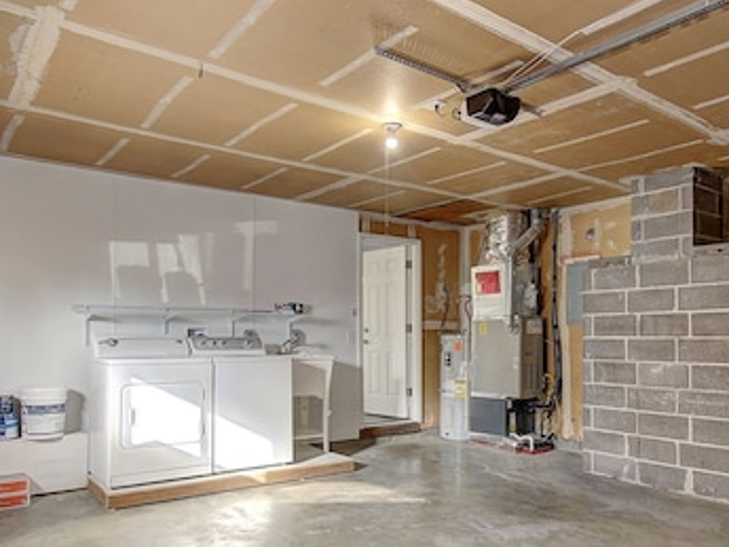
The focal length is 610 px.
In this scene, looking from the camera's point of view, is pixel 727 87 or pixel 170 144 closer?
pixel 727 87

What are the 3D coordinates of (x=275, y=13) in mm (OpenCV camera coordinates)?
(-350, -1056, 2615)

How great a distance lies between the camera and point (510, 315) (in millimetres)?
5865

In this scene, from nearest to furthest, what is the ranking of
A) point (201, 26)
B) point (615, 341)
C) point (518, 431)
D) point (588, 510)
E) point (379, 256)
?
point (201, 26) < point (588, 510) < point (615, 341) < point (518, 431) < point (379, 256)

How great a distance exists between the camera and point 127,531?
3.67 metres

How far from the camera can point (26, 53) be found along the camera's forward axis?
3.10 m

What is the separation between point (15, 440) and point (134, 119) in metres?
2.40

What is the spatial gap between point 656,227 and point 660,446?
1.70 metres

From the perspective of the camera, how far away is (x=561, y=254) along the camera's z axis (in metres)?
6.12

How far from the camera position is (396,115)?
12.1 feet

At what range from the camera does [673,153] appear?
4.20m

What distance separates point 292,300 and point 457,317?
7.37 feet

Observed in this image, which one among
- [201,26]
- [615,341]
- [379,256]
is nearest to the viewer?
[201,26]

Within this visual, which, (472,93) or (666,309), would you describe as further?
(666,309)

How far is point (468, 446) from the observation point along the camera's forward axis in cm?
604

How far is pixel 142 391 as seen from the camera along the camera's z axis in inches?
172

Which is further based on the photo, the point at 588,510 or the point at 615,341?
the point at 615,341

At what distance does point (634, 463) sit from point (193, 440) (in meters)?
3.37

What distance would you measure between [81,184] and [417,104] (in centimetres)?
301

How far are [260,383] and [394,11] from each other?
3153 mm

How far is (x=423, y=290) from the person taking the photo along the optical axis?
705 centimetres

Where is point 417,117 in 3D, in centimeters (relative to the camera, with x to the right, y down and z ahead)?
(33, -93, 373)

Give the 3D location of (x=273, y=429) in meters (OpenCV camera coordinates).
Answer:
(-0.71, 1.26, 4.87)
